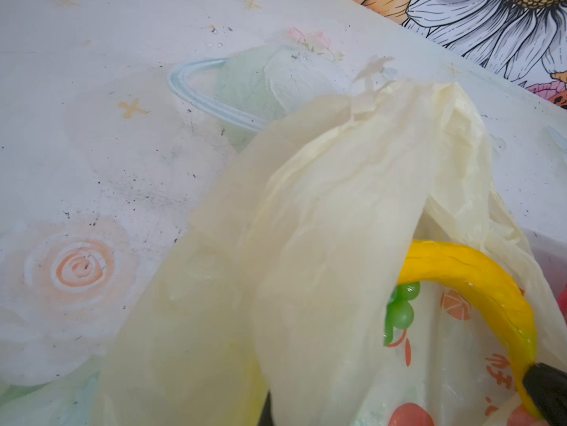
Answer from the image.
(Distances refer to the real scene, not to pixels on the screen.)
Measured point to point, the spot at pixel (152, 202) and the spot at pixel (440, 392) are 0.27 m apart.
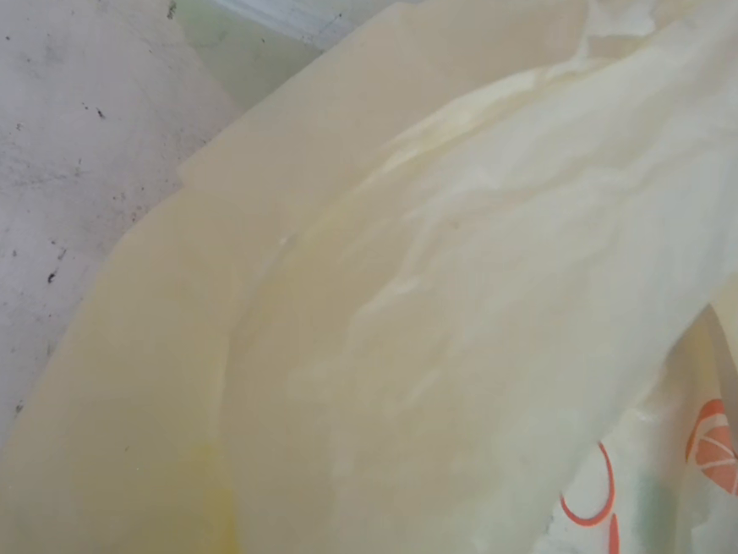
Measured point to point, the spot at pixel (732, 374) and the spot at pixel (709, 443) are 0.03 m apart.
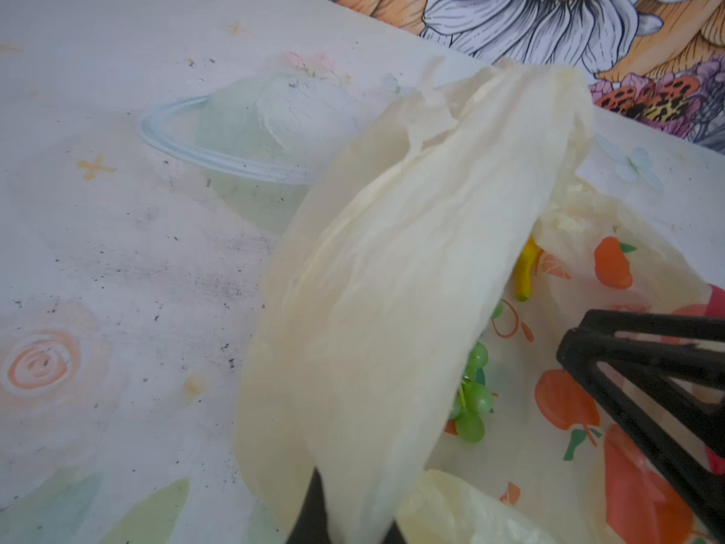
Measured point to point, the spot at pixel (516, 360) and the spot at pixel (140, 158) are 0.34 m apart.
